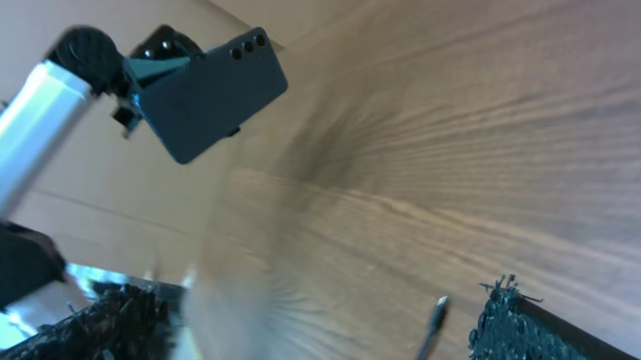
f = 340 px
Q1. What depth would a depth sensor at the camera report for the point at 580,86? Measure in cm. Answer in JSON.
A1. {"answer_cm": 27.4}

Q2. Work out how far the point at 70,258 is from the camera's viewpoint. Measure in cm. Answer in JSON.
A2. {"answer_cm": 96.8}

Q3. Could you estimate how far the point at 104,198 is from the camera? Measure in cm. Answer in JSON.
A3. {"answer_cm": 97.8}

